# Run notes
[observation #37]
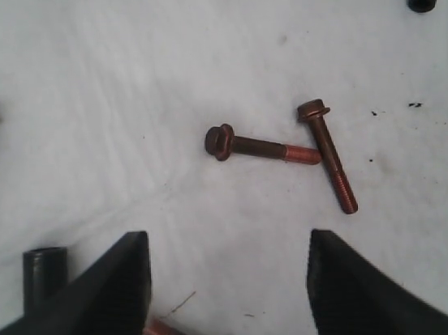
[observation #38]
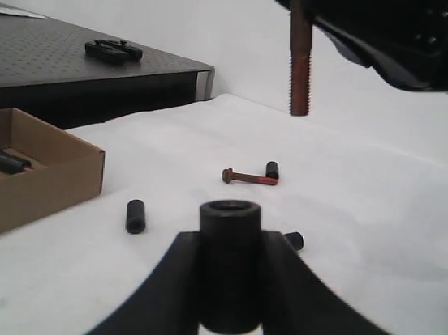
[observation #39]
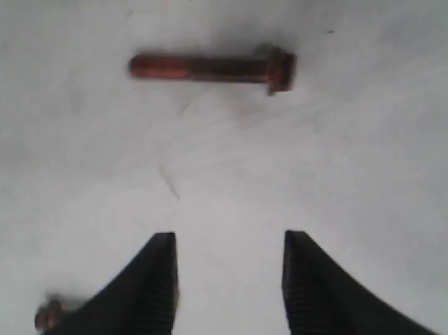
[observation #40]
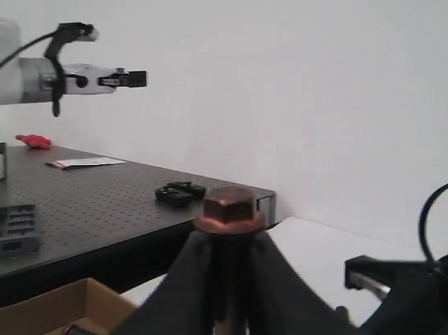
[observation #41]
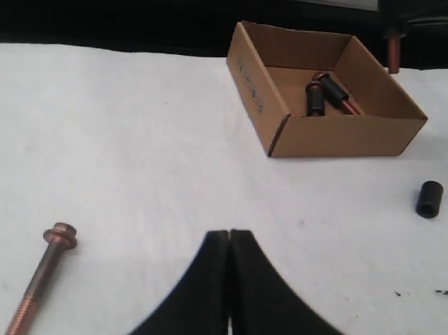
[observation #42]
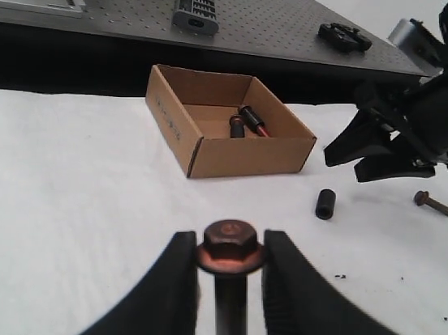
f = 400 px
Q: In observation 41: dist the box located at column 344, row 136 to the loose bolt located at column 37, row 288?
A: I'd say 27.4 centimetres.
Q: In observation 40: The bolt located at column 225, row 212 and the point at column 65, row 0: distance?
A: Around 159.6 centimetres.
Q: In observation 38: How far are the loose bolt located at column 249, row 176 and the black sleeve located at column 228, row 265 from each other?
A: It comes to 41.2 centimetres.
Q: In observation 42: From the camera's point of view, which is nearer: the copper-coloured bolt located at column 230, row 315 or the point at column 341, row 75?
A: The copper-coloured bolt located at column 230, row 315 sits closer.
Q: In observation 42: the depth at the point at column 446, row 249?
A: Estimated at 43.5 centimetres.
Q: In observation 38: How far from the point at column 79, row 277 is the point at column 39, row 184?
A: That's roughly 9.6 centimetres.
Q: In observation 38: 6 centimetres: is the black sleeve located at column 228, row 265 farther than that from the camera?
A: yes
